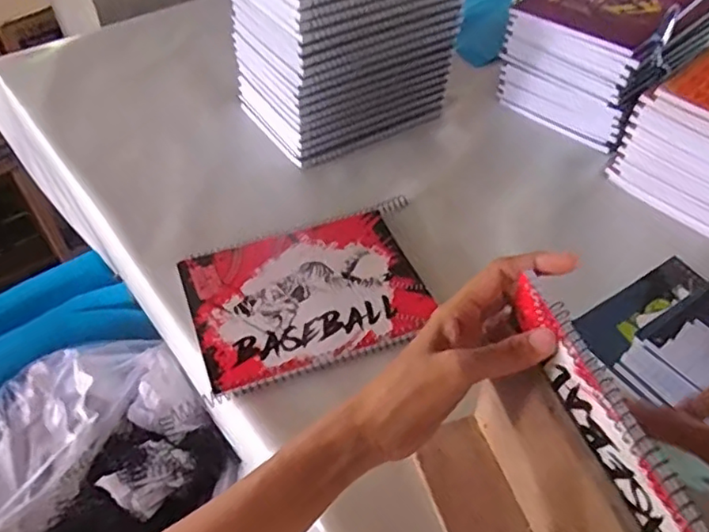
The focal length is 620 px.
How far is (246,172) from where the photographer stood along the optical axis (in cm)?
66.1

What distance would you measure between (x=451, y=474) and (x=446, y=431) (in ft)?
0.10

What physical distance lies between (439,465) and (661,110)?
37.8 centimetres

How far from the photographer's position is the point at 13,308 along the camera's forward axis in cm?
59.6

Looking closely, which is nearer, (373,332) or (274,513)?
(274,513)

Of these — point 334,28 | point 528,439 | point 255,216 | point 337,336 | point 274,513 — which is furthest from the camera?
point 255,216

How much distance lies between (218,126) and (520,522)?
1.618 feet

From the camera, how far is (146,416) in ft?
1.87

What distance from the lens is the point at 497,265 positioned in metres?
0.36

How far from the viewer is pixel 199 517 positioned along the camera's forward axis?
343 mm

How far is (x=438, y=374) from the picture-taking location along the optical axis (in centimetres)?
33.2

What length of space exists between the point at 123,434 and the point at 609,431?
460 millimetres

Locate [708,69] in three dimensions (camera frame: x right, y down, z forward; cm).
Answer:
(32.8, -18.2, 57.2)

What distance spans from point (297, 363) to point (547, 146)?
0.37 meters

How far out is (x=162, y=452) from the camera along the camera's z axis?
55.5cm

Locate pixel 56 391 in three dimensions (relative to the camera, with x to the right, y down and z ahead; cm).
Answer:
(-27.1, 11.4, 56.2)

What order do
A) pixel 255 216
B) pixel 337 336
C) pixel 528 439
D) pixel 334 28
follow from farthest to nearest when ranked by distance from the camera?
pixel 255 216, pixel 334 28, pixel 337 336, pixel 528 439

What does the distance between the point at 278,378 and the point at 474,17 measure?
58.8 centimetres

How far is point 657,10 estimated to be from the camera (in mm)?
646

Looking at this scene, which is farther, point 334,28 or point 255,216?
point 255,216

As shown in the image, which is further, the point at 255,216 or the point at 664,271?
the point at 255,216

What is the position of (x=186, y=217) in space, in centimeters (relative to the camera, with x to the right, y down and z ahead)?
(-16.2, -4.7, 59.6)

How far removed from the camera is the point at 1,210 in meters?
1.47
